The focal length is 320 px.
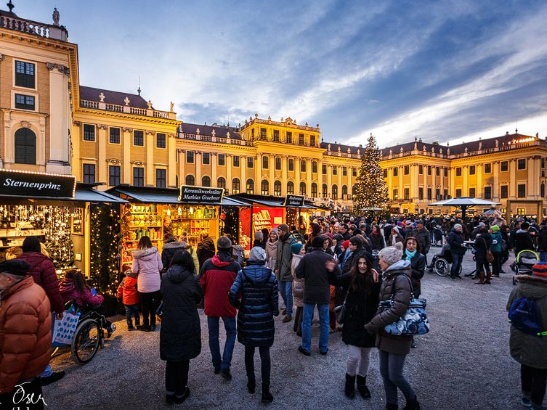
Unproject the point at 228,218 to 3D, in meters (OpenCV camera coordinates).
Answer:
(-2.15, 0.62, 14.97)

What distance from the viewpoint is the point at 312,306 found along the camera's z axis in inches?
219

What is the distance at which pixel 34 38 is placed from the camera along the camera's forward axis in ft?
72.2

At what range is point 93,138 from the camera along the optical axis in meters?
33.5

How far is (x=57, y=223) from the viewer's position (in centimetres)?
1014

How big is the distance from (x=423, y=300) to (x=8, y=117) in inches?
1108

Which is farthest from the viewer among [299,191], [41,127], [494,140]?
[494,140]

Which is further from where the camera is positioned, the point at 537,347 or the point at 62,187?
the point at 62,187

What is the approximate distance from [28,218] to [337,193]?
5313 centimetres

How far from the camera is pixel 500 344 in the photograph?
19.7 feet

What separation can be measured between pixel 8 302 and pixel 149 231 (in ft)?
33.7

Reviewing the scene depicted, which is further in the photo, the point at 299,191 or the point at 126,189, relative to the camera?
the point at 299,191

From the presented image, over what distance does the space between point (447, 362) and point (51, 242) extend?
36.1 feet

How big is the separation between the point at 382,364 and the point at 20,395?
3.63 metres

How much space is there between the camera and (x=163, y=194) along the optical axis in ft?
39.7

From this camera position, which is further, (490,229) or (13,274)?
(490,229)

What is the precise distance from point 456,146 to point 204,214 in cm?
7315

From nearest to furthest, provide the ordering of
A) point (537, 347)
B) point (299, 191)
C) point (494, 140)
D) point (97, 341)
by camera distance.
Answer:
point (537, 347) → point (97, 341) → point (299, 191) → point (494, 140)

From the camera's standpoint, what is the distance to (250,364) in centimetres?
427

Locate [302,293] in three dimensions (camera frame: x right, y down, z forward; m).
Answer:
(0.56, 1.75, 6.30)

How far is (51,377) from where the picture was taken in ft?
14.9

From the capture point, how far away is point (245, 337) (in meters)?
4.10

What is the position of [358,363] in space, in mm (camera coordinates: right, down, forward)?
(1130, 2129, 4312)
